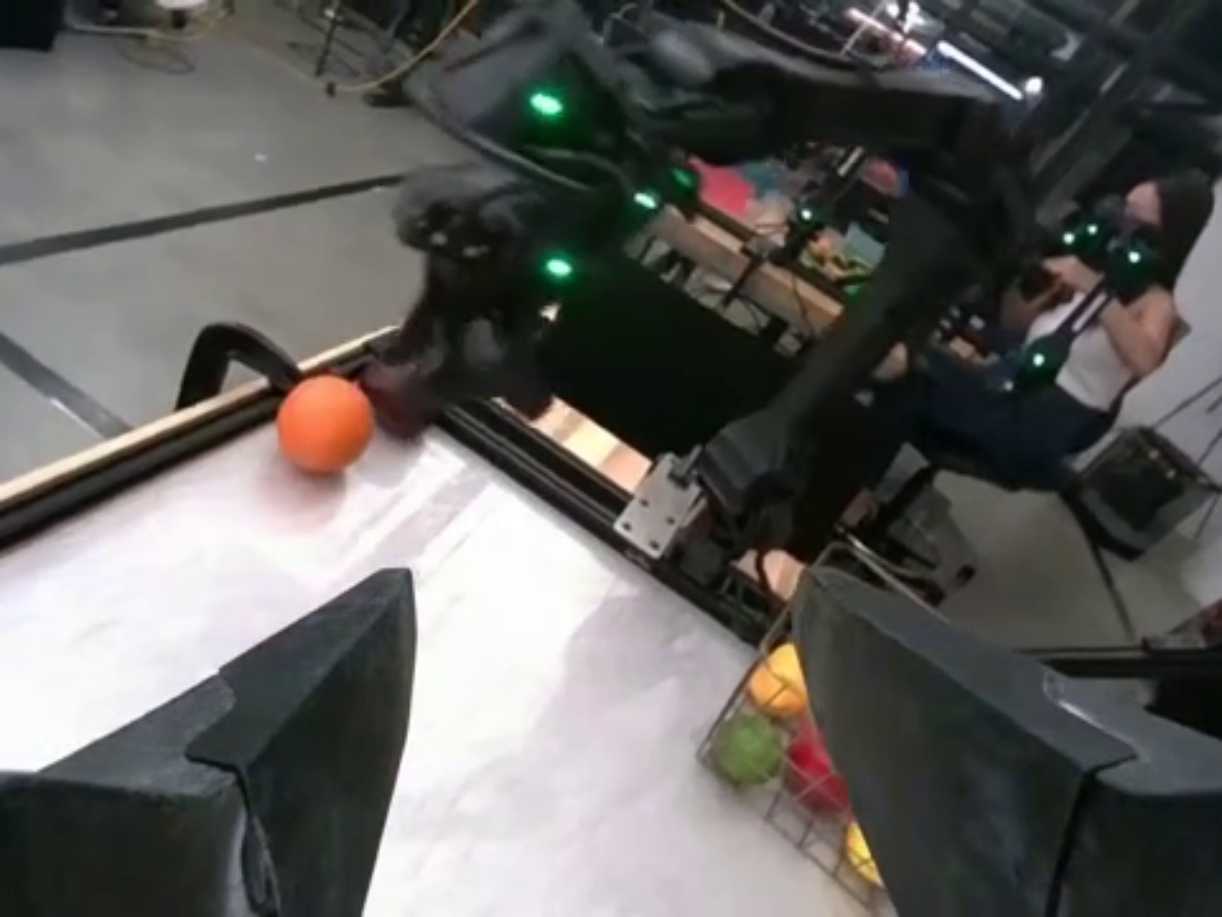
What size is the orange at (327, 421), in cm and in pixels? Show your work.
Real span ≈ 7.7 cm
Opposite edges: (289, 460), (359, 390)
Apparent span = √((359 − 289)² + (460 − 390)²) = 99 px
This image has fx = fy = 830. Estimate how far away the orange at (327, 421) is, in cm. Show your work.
Depth = focal length × real span / apparent span = 830 × 7.7 / 99 = 64.6 cm
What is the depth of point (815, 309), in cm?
188.5
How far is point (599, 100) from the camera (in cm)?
39.5
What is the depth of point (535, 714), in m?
0.559
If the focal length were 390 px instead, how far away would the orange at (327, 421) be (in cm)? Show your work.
Depth = focal length × real span / apparent span = 390 × 7.7 / 99 = 30.3 cm
